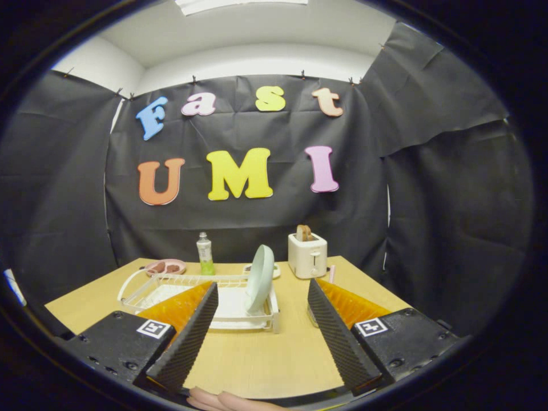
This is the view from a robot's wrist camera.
Input: i need the depth for the toaster at pixel column 307, row 255
I need it in millimetres.
Output: about 655 millimeters
Input: i need the depth for the bottle at pixel column 205, row 253
I need it in millimetres.
Output: about 693 millimeters
Input: i need the depth for the white dish rack at pixel column 162, row 291
I need it in millimetres.
Output: about 485 millimeters
Input: i need the depth for the spot at column 146, row 283
I need it in millimetres.
Output: about 449 millimeters
Input: i need the depth for the spot at column 161, row 193
I need it in millimetres.
Output: about 891 millimeters
Input: i need the depth for the spot at column 180, row 161
I need it in millimetres.
Output: about 906 millimeters
Input: What's the range from the camera to the spot at column 185, row 100 in millimetres?
Output: about 898 millimeters
Input: Is the spot at column 305, row 275 located more distant from the camera compared to the spot at column 261, row 86? Yes or no?
Output: no
